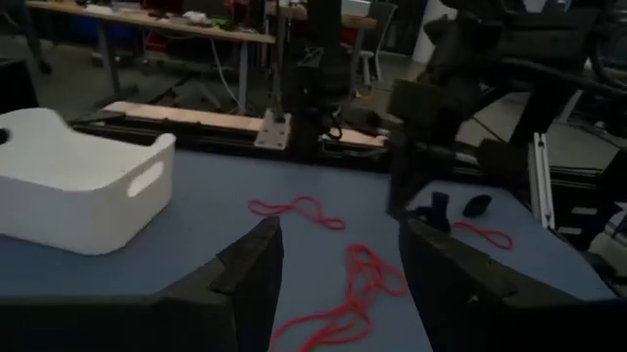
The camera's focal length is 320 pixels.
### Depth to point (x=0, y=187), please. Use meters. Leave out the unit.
0.270

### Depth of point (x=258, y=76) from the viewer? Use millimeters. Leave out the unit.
3272

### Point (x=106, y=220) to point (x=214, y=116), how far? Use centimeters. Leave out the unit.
39.5

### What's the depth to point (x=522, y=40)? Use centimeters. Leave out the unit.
27.6

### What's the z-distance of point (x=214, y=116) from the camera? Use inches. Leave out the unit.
25.5

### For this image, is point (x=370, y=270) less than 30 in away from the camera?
yes

